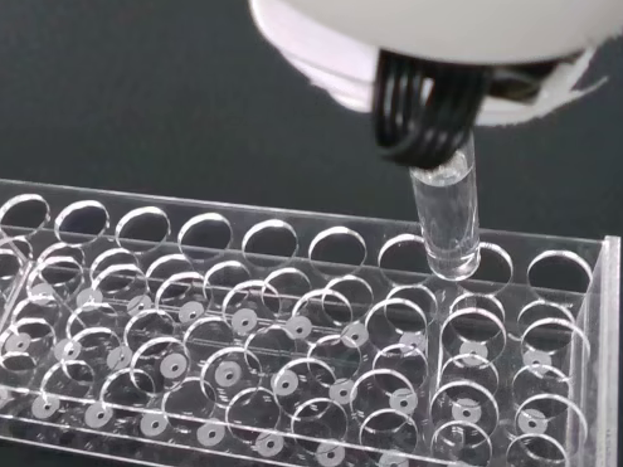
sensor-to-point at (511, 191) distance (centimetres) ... 34
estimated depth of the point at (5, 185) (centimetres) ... 30
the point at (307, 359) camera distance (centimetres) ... 31
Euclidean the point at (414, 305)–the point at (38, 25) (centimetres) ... 29
